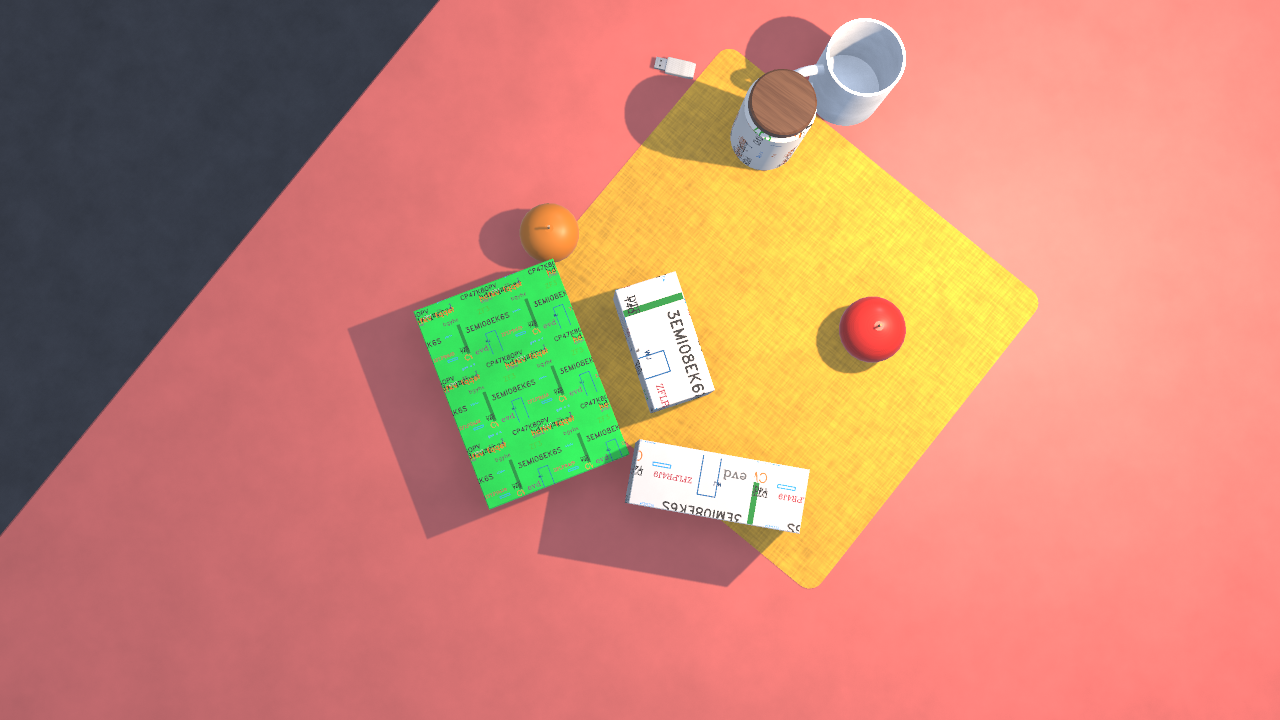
Q: What distance separates the USB stick at (675, 67) from the camera? [meters]
A: The USB stick at (675, 67) sits about 1.46 m away.
Q: How far back from the lens is the box at (521, 383)? [meters]
A: Its depth is about 1.37 m.
Q: How much distance separates the camera from the jar at (773, 119)? [meters]
A: Estimated at 1.32 m.
